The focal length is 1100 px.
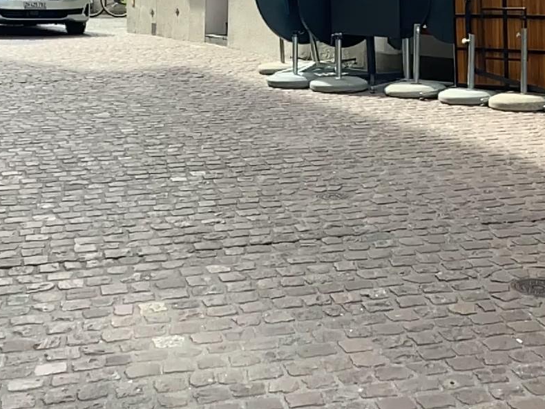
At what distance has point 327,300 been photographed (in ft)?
12.0

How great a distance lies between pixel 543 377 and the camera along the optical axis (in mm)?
3014

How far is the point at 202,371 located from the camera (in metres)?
3.12

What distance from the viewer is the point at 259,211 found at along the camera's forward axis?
4742 mm

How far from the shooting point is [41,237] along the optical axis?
4.46 m

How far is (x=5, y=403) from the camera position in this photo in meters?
2.97
